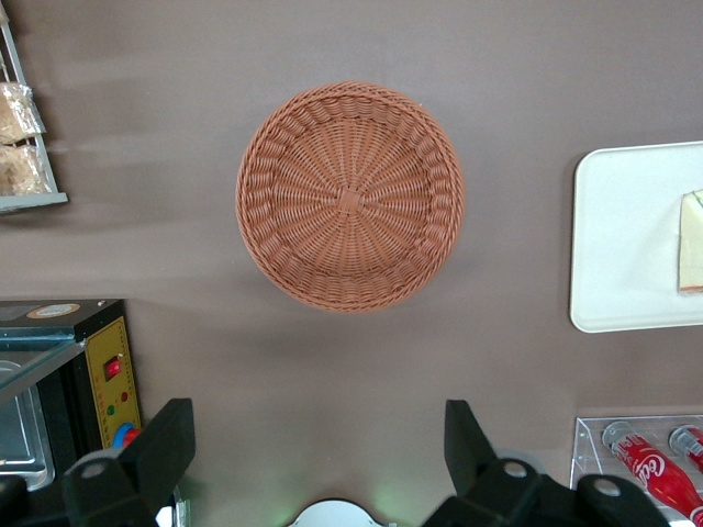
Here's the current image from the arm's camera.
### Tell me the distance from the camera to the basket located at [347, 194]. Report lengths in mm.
Maybe 585 millimeters.

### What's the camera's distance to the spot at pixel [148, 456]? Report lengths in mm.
I'd say 116 millimeters.

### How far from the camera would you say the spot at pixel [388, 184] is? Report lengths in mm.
It's roughly 580 millimeters from the lens.

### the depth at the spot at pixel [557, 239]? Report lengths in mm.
610 millimeters.

